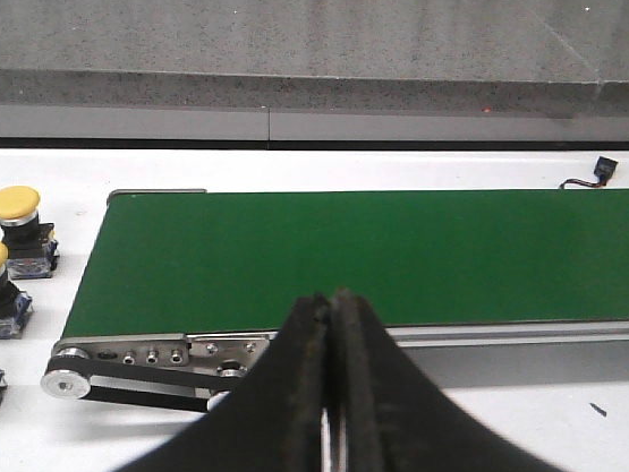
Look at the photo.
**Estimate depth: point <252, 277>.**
15.7 inches

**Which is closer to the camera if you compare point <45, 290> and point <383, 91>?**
point <45, 290>

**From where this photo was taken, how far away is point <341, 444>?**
3.7 inches

